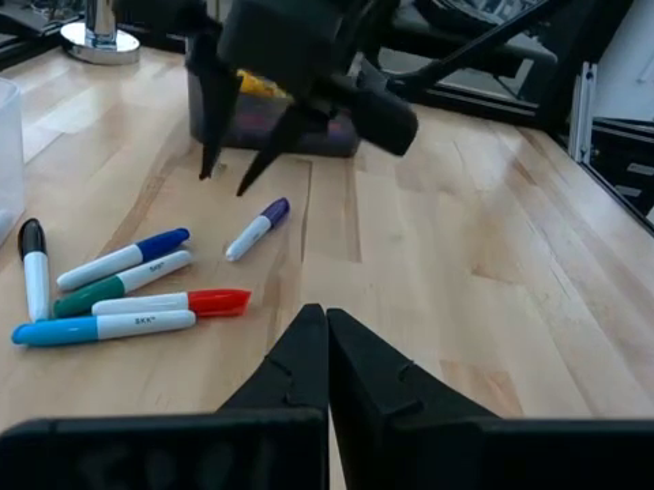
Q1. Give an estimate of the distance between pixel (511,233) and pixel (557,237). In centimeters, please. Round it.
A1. 6

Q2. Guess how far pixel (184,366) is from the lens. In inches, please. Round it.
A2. 9

